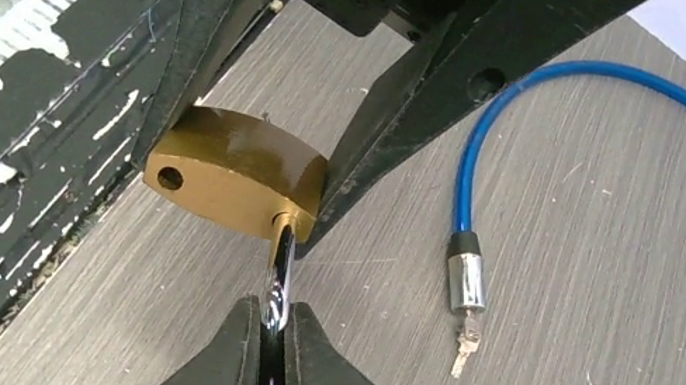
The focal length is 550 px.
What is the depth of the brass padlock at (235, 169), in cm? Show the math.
Real size ≈ 4.8 cm
Edges: (158, 144), (319, 198)
Size in pixels = √((319 - 158)² + (198 - 144)²) = 170 px
Depth = focal length · real size / size in pixels = 550 · 4.8 / 170 = 15.5 cm
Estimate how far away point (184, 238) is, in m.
0.366
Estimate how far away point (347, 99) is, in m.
0.445
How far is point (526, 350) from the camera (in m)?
0.421
